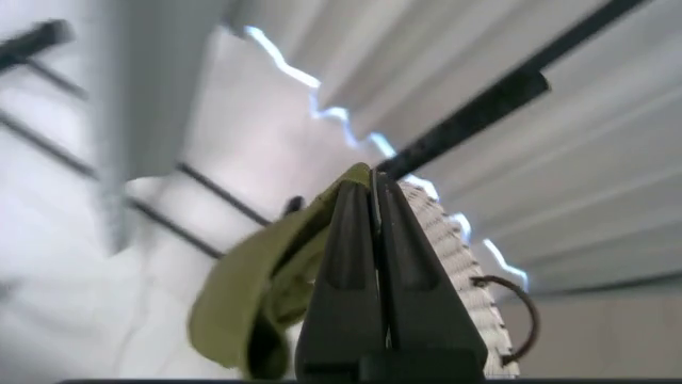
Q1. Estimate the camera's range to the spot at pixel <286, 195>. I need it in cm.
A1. Roughly 99.4 cm.

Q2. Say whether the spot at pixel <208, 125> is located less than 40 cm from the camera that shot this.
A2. No.

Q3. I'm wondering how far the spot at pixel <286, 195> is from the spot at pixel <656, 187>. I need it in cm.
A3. Roughly 101.6 cm.

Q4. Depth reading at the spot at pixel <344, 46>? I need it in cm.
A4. Roughly 106.0 cm.

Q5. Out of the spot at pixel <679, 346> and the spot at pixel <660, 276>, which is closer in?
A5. The spot at pixel <679, 346>.

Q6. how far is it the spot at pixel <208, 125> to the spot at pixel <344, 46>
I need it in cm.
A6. Roughly 47.5 cm.

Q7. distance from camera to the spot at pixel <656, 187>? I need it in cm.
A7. Roughly 91.7 cm.

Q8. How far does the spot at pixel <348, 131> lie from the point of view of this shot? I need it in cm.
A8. Roughly 124.0 cm.

